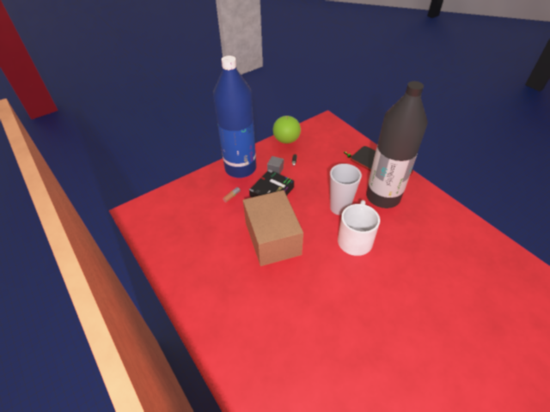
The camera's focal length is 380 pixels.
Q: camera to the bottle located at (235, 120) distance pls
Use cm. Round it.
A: Relative to the camera, the bottle located at (235, 120) sits at a depth of 88 centimetres.
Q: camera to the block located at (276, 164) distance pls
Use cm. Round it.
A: Relative to the camera, the block located at (276, 164) sits at a depth of 100 centimetres.
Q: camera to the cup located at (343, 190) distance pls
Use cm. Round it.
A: Relative to the camera, the cup located at (343, 190) sits at a depth of 85 centimetres.
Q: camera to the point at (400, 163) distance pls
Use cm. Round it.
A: Relative to the camera, the point at (400, 163) sits at a depth of 83 centimetres.
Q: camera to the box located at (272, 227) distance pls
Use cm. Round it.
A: Relative to the camera, the box located at (272, 227) sits at a depth of 80 centimetres.
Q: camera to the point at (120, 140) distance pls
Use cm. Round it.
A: Relative to the camera, the point at (120, 140) sits at a depth of 232 centimetres.
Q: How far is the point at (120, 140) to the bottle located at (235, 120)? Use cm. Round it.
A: The real-world distance between the point at (120, 140) and the bottle located at (235, 120) is approximately 168 centimetres.
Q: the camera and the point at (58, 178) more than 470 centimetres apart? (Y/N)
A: N
